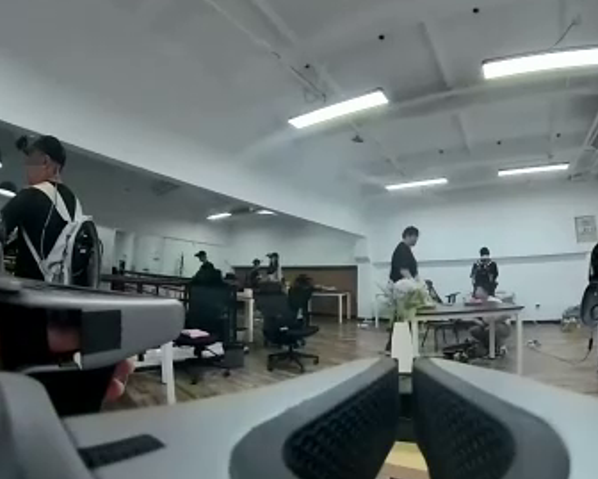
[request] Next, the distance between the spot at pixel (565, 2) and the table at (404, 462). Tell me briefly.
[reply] Just about 11.5 ft.
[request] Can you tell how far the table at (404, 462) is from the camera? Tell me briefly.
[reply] That's 1.3 ft.
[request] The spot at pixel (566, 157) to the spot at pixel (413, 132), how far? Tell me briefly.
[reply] It's about 9.4 ft.
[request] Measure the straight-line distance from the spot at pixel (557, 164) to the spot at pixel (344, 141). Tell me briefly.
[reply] 12.0 ft
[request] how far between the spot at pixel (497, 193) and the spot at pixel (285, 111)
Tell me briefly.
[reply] That's roughly 14.5 ft.
